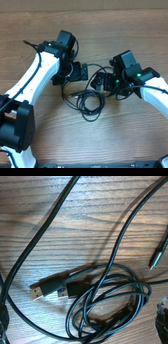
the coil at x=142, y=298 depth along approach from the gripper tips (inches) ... 3.8
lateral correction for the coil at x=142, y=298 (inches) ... 3.2 to the right
